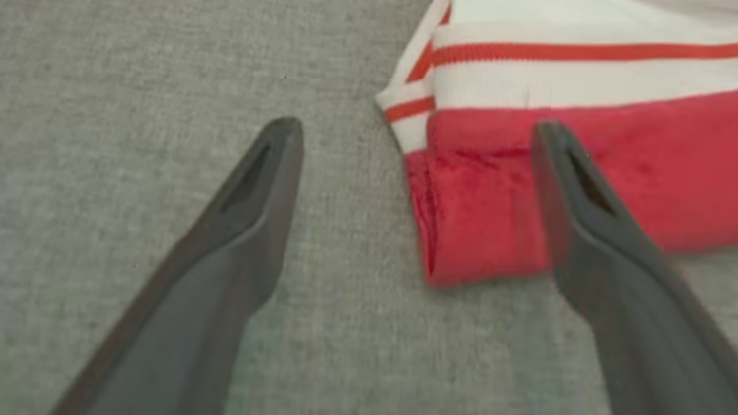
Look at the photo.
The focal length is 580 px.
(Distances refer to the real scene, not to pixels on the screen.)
From the point at (117, 232) to the point at (683, 205) it is 11 cm.
From the point at (242, 149) to the point at (514, 269) it is 6 cm.
From the point at (215, 309) to the point at (427, 272) it is 5 cm.
Of the point at (427, 272) and the point at (215, 309), the one with the larger depth is the point at (427, 272).
